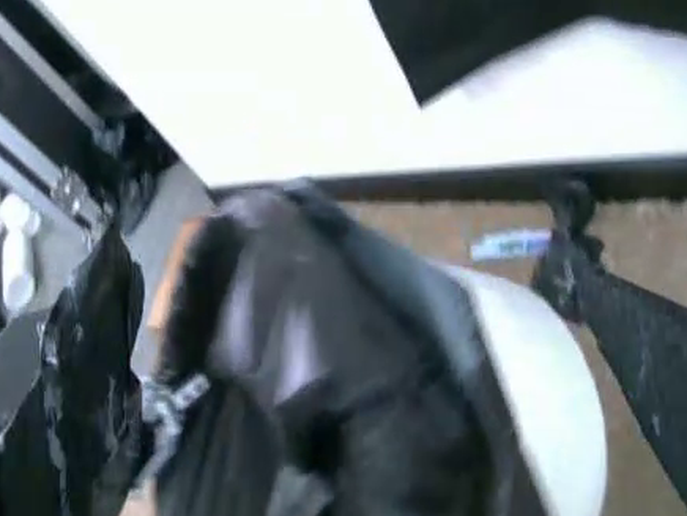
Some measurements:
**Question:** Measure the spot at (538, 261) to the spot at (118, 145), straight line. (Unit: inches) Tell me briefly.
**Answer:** Best guess: 40.4 inches.

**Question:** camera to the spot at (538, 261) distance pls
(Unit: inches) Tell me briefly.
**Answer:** About 25.6 inches.

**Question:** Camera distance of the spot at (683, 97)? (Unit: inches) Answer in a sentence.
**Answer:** I'd say 19.8 inches.

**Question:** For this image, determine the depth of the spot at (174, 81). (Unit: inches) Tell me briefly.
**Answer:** Maybe 32.8 inches.

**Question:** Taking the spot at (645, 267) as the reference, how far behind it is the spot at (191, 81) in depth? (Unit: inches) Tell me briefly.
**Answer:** Around 9.1 inches, I think.

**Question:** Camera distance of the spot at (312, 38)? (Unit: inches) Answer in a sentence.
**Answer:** Its depth is about 25.1 inches.

